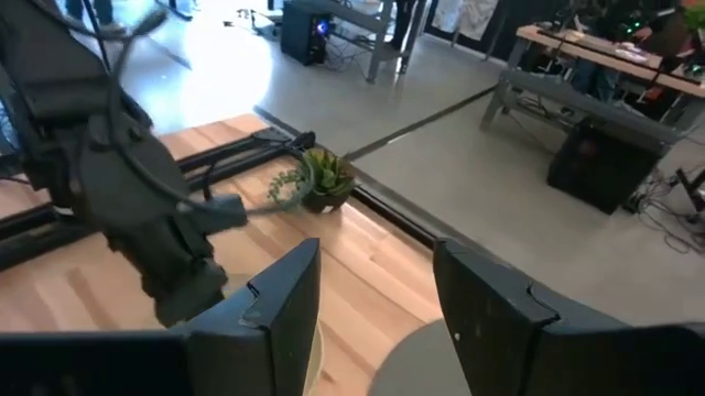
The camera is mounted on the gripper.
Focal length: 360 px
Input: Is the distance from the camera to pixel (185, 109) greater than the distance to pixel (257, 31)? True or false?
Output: False
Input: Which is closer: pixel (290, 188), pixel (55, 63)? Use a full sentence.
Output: Of pixel (290, 188) and pixel (55, 63), the one in front from the camera's view is pixel (55, 63).
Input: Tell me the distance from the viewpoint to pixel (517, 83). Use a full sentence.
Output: The depth of pixel (517, 83) is 2.53 m.
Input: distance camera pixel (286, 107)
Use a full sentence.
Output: The distance from the camera to pixel (286, 107) is 2.65 m.
